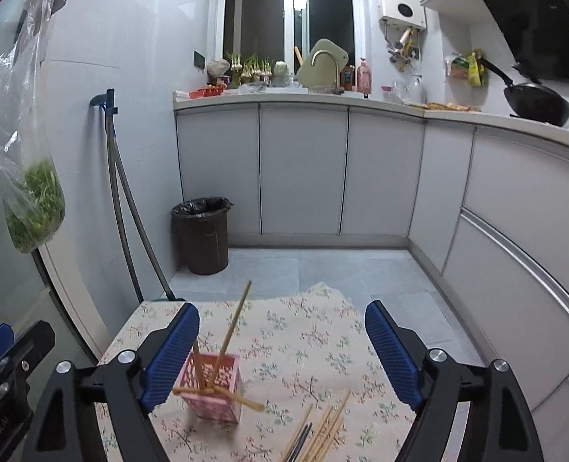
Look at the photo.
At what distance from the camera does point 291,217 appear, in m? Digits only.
1.23

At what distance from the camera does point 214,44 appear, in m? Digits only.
1.36

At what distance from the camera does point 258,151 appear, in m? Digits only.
1.09

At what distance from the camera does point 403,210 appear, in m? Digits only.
1.20

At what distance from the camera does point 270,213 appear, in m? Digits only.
1.22

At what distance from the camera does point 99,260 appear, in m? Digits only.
0.55

